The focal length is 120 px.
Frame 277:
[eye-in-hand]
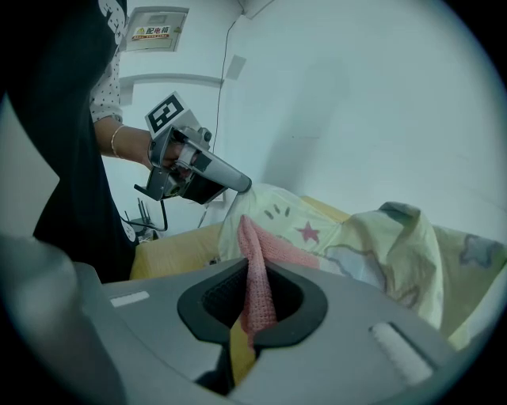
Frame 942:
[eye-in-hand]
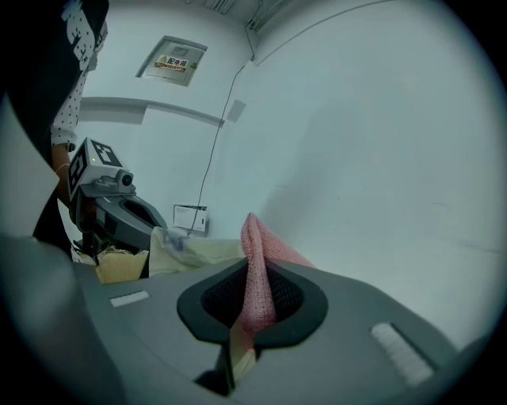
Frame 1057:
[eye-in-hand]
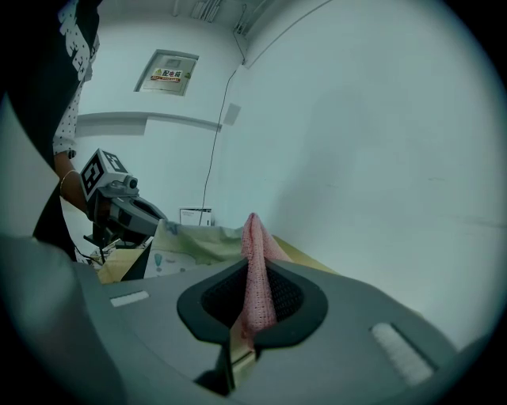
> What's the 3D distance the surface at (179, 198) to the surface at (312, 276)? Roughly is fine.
1154 millimetres
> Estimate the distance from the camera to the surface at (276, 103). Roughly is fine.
526 millimetres
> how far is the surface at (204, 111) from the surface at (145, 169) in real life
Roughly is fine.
718 millimetres
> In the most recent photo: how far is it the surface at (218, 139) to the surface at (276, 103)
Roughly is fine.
682 millimetres
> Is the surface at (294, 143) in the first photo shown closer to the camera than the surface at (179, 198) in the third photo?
Yes
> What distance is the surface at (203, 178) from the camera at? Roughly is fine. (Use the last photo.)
1039 millimetres
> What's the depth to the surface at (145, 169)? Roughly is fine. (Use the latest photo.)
773 millimetres
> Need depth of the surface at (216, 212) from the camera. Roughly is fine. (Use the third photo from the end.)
1113 millimetres
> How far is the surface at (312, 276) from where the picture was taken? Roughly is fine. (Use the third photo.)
68 millimetres
